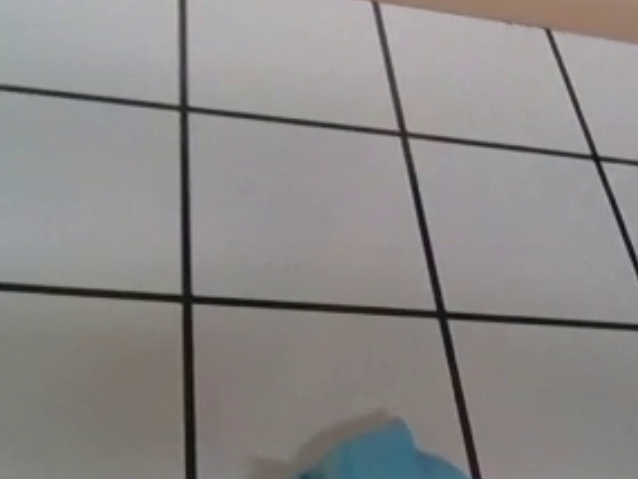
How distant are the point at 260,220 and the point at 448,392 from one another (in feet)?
0.330

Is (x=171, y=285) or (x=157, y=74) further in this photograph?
(x=157, y=74)

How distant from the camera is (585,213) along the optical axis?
407 millimetres

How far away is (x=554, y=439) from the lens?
322 millimetres

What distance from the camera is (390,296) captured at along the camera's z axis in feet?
1.138

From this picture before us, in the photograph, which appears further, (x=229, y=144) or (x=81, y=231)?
(x=229, y=144)

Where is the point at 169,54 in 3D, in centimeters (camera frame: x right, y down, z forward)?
(-6.7, -8.2, 40.5)

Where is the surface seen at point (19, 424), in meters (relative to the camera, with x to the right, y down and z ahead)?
(-0.095, 0.058, 0.276)

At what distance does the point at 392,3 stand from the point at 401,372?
0.238 m

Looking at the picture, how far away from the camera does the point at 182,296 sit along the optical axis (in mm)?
323

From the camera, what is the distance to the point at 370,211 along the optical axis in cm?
37.4

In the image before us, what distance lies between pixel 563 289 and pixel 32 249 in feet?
0.698

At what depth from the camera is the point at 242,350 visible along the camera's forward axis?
314 millimetres

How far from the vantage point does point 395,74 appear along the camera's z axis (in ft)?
1.432

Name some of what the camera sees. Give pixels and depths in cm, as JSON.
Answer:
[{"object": "white tiled bench", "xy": [36, 204], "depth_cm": 33.3}]

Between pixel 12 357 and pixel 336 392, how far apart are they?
0.364 feet

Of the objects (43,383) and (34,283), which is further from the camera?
(34,283)

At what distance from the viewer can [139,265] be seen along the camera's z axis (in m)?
0.327
